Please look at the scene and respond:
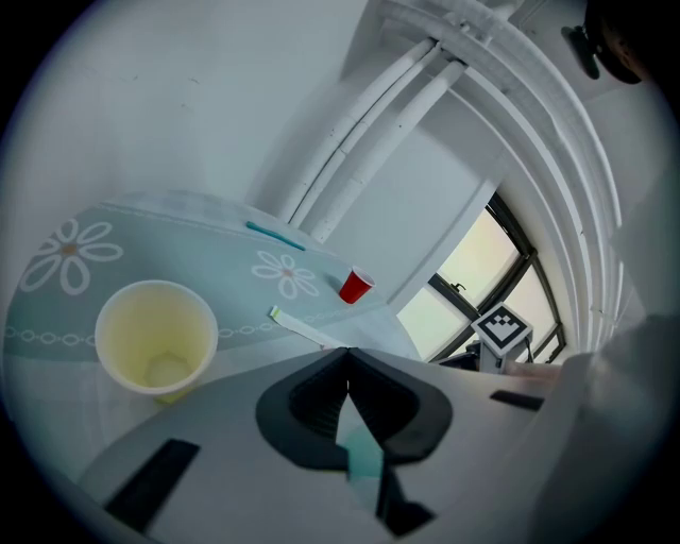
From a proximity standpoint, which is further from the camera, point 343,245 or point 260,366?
point 343,245

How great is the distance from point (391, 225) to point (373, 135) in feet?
1.495

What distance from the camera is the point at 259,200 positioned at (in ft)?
2.589

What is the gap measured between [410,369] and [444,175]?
1.026m

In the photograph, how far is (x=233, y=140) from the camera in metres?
0.449

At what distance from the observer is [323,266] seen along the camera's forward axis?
498 millimetres

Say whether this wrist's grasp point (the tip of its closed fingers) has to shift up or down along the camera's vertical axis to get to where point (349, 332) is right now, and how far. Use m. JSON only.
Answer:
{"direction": "down", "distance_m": 0.066}

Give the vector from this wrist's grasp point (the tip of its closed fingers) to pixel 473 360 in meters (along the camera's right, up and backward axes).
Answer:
(0.163, -0.063, -0.048)

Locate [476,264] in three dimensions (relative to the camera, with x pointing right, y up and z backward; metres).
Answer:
(1.185, 0.064, -1.171)

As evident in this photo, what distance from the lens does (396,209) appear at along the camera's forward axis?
810 millimetres

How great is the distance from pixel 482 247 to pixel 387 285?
3.253ft

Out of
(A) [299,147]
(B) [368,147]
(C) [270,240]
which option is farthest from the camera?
(A) [299,147]

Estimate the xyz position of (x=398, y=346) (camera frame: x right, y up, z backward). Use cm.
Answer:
(14.2, -18.8, -36.5)

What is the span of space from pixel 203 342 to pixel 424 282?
1.026 metres

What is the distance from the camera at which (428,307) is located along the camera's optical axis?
4.236 feet

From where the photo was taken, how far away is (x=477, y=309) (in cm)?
127.0

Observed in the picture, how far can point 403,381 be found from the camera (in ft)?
0.190

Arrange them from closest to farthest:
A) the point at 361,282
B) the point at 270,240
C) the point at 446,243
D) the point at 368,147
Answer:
the point at 361,282 → the point at 270,240 → the point at 368,147 → the point at 446,243

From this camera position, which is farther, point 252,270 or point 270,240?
point 270,240

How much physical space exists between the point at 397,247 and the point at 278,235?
0.660m

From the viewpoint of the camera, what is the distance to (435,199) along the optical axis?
0.773 meters

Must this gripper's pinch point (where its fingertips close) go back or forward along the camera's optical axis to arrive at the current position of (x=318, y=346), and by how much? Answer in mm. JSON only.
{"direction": "forward", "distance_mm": 114}

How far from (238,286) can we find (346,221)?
0.719m

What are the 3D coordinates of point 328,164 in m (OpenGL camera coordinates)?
(-0.053, 0.444, -0.591)

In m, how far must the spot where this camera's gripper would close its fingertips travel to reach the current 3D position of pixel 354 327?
0.226

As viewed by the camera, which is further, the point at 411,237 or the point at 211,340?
the point at 411,237

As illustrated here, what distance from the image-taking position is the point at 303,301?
0.294 meters
